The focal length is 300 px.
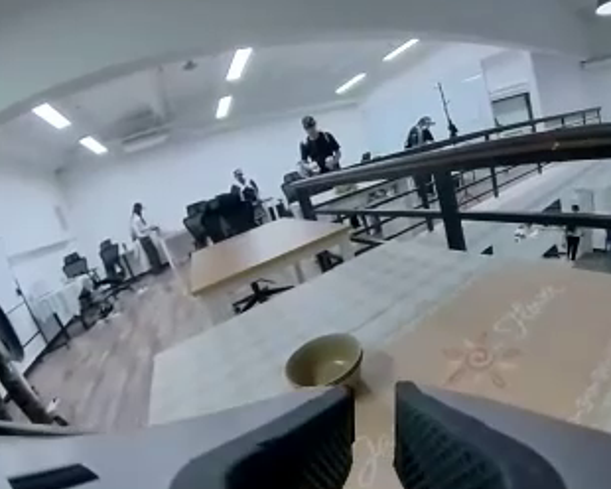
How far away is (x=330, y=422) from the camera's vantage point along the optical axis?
8.8 centimetres

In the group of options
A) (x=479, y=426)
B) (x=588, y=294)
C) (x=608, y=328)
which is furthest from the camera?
(x=588, y=294)

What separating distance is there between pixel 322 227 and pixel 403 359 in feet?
4.050

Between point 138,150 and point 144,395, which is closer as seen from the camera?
point 144,395

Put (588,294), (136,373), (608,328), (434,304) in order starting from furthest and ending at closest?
(136,373) → (434,304) → (588,294) → (608,328)

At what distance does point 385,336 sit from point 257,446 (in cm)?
48.1

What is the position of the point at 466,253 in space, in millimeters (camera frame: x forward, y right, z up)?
(696, 411, -25)

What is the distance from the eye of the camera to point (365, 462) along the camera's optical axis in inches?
11.46

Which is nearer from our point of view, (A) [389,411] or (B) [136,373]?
(A) [389,411]

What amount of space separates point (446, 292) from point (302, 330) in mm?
314

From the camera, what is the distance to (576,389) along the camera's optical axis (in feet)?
0.778

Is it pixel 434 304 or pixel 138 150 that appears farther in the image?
pixel 138 150

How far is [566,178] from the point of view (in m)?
3.396

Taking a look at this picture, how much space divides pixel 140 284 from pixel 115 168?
221.2cm

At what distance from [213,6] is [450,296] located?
243.7 centimetres

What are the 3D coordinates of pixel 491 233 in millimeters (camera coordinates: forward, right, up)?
(3000, 2127, 123)

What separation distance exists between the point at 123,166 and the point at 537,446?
6498mm

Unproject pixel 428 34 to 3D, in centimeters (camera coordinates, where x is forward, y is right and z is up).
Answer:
(258.5, 120.6, 225.5)

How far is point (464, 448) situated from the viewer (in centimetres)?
6.1

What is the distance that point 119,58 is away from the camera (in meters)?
1.726

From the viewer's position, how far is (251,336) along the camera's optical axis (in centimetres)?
69.1

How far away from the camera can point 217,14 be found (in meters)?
1.876

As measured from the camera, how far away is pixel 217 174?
18.152 feet
